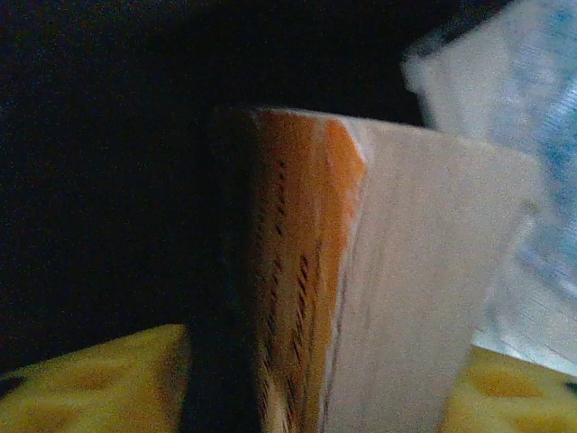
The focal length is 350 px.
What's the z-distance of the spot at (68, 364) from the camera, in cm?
7
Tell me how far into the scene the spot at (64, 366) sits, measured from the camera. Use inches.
3
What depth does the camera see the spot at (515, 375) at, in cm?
7
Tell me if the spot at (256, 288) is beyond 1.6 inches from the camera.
yes
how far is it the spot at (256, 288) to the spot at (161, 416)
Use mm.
37
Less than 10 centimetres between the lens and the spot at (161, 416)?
yes
